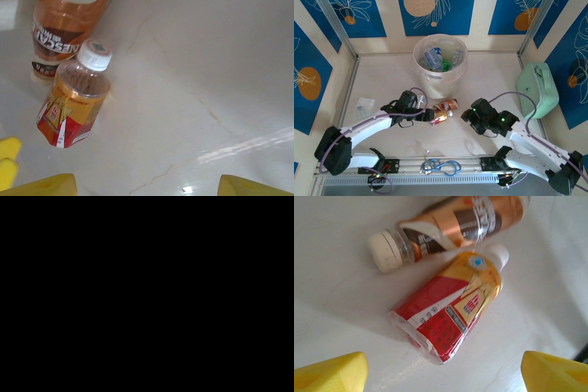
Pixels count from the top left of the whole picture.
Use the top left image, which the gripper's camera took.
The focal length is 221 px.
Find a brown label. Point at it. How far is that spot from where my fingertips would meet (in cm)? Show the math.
Where the fingertips would meet: at (147, 185), depth ≈ 9.4 cm
Brown label: at (67, 23), depth ≈ 19.2 cm
Forward = object depth − fingertip depth = 19.2 − 9.4 = 9.8 cm
Right of the fingertips ≈ -6.9 cm
Down from the fingertips ≈ -10.7 cm
Total distance = √(forward² + right² + down²) = √(9.8² + (-6.9)² + (-10.7)²) = 16.1 cm
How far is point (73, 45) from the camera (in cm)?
21.9
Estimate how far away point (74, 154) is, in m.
0.344
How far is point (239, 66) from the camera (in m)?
0.176
